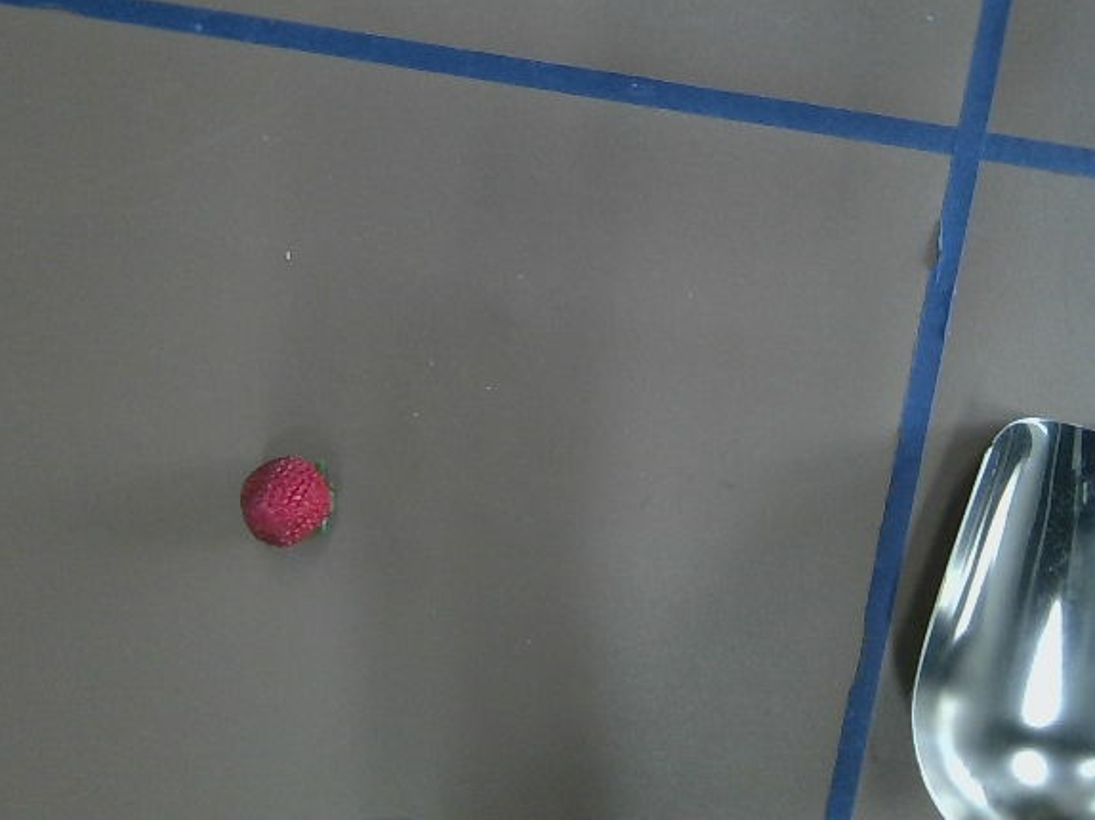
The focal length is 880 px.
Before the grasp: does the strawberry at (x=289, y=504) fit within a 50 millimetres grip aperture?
Yes.

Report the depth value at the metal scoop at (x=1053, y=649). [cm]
31.0 centimetres.

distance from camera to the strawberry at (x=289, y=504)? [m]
0.311 metres.

